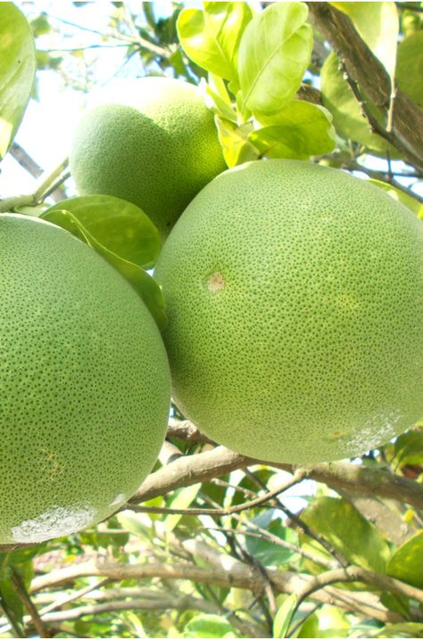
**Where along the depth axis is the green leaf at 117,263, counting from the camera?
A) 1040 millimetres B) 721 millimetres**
B)

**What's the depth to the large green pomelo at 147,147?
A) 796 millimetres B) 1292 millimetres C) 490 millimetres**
A)

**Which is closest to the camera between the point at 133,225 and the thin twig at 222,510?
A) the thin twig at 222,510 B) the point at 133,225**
B)

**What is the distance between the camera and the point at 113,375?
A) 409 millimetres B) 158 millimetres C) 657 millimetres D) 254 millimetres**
C)

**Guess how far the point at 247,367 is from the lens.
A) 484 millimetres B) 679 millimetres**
B)

